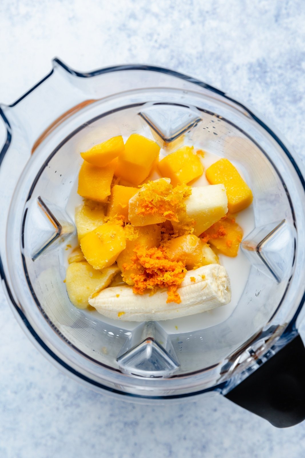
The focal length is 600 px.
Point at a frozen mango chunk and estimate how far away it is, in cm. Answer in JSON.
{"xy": [133, 242], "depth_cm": 38.9}
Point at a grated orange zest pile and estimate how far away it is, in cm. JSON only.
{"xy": [157, 272], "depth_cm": 38.2}
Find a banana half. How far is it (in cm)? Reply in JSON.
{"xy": [156, 303], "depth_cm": 39.1}
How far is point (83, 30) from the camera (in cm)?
45.0
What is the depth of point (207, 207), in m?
0.391
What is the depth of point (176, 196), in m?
0.381
